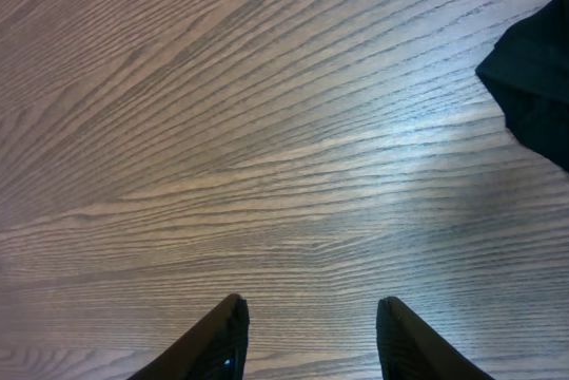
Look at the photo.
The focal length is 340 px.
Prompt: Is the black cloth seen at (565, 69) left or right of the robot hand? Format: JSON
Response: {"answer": "right"}

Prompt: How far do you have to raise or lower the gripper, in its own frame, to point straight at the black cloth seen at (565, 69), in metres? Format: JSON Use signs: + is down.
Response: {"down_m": -0.055}

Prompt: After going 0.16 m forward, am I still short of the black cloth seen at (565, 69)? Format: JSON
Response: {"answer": false}

